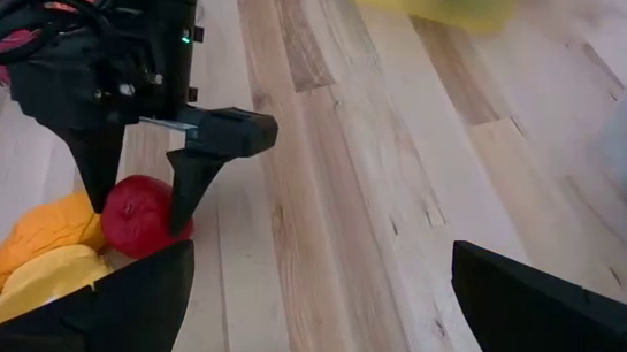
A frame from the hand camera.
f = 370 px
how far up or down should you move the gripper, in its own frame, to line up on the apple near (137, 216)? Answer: 5.7 cm down
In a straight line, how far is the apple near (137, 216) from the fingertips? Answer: 20.2 cm
